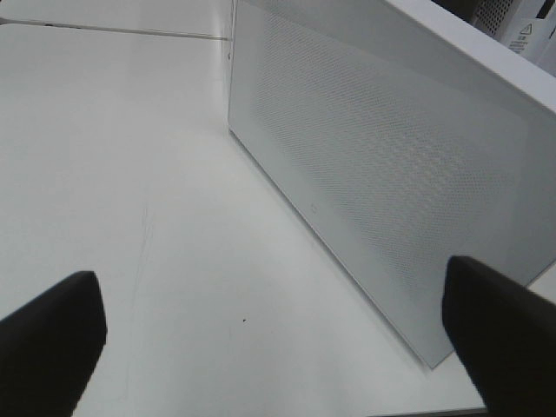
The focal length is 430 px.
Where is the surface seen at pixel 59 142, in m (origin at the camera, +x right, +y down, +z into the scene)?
(-0.231, -0.051, 0.460)

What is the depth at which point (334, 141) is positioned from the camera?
0.33 m

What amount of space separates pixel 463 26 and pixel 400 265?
16.6 cm

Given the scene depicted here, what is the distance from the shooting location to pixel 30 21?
0.61 meters

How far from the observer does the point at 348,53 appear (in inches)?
11.20

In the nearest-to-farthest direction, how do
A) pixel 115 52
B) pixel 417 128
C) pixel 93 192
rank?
1. pixel 417 128
2. pixel 93 192
3. pixel 115 52

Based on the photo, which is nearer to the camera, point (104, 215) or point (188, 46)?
point (104, 215)

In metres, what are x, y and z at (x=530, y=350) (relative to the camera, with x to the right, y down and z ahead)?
(0.050, 0.032, 0.086)

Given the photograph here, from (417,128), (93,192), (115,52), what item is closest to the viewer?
(417,128)

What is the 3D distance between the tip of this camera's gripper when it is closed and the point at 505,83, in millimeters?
159

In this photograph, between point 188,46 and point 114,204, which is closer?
point 114,204

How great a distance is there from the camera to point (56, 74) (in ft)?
1.76

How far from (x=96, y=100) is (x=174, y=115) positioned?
0.09 m

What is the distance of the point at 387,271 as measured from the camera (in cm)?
33.1

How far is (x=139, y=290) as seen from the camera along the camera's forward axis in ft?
1.17

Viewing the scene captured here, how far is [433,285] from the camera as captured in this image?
0.29m

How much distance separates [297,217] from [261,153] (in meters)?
0.08

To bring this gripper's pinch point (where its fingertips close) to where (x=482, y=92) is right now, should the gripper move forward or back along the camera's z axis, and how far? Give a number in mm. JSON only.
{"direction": "forward", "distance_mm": 95}

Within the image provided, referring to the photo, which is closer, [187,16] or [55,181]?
[55,181]

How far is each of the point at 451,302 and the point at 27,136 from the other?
0.47m

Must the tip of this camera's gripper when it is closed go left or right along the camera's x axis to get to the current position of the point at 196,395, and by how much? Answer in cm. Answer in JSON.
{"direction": "left", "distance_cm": 5.6}

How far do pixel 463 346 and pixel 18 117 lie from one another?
1.677 feet

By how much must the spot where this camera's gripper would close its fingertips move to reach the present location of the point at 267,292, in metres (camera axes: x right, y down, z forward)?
(-0.008, 0.056, 0.244)

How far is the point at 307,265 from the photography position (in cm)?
38.7

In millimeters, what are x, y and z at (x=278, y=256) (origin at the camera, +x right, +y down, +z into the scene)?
(2, 61, 389)

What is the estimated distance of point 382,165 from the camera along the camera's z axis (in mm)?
295

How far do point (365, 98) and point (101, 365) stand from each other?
267 mm
